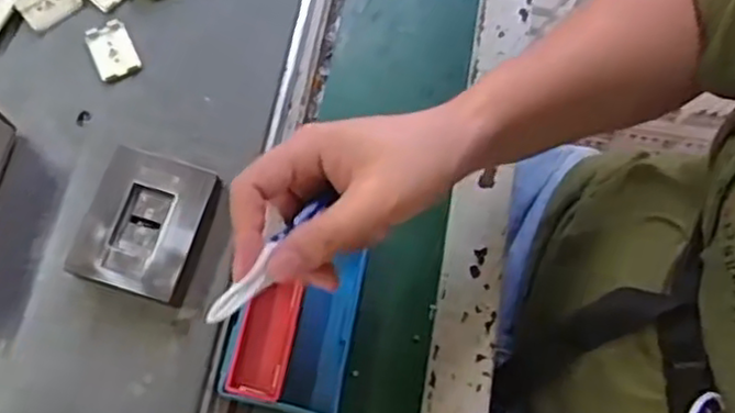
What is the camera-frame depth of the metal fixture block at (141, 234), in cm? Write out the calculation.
Edge pixels: (166, 158), (121, 290)
Actual span across the line of sight ≈ 8.5 cm
Apparent span = √((166 - 121)² + (290 - 158)²) = 139 px
Focal length ≈ 740 px
Distance from the camera = focal length × actual span / apparent span = 740 × 8.5 / 139 = 45.3 cm
